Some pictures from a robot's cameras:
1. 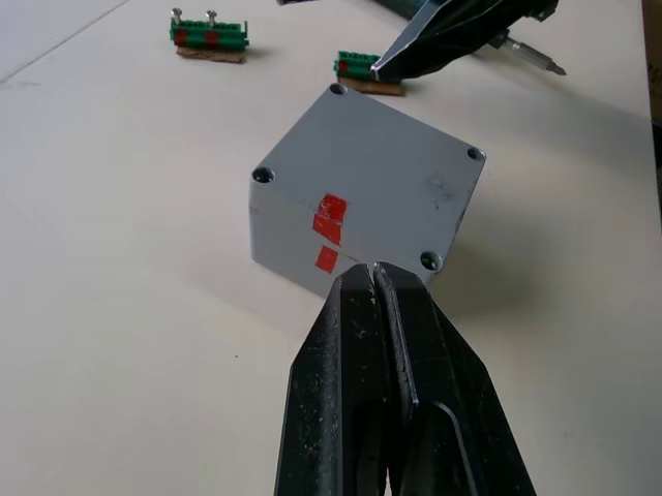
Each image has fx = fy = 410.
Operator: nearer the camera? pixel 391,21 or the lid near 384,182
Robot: the lid near 384,182
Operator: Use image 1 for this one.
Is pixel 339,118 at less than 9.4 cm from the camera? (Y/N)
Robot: N
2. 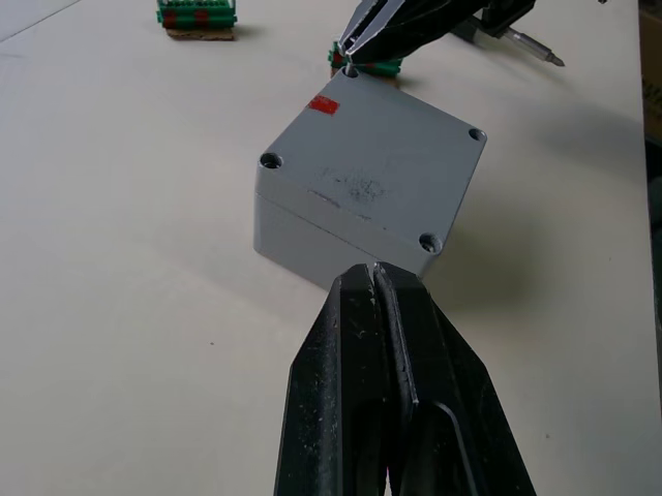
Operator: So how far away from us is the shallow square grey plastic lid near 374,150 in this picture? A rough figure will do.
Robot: 16 cm
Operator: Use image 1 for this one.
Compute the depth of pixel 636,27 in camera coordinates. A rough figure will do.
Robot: 39 cm
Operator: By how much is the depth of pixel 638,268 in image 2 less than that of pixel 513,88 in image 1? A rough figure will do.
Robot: 7 cm
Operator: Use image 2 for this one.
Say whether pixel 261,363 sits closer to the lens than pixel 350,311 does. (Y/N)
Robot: N
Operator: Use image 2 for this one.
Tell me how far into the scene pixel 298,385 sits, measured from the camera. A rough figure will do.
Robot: 6 cm
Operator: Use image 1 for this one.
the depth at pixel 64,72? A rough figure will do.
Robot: 24 cm
